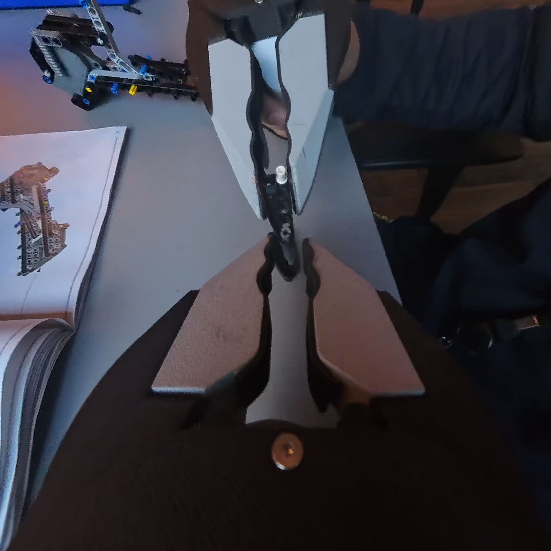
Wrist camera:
the black lego beam seen at (x=283, y=222) further from lens than the open instruction book seen at (x=41, y=222)
No.
pixel (x=205, y=417) further from lens than pixel (x=549, y=469)
No.
pixel (x=515, y=230) further from lens than the pale pin seen at (x=281, y=174)
Yes.
pixel (x=10, y=123) further from lens than pixel (x=49, y=22)
Yes.
